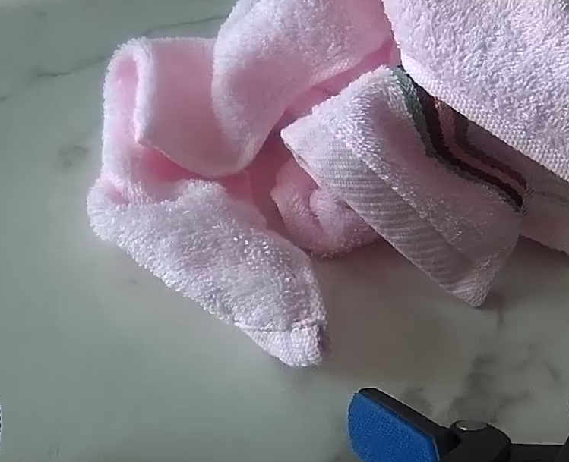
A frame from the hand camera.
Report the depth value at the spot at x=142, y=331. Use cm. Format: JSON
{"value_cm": 18.3}
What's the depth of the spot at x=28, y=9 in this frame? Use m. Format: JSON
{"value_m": 0.434}
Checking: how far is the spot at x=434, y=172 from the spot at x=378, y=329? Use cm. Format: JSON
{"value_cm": 5.9}
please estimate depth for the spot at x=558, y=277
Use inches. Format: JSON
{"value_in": 9.1}
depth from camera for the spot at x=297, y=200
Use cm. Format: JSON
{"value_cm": 22.1}
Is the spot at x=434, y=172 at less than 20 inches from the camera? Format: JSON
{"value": true}
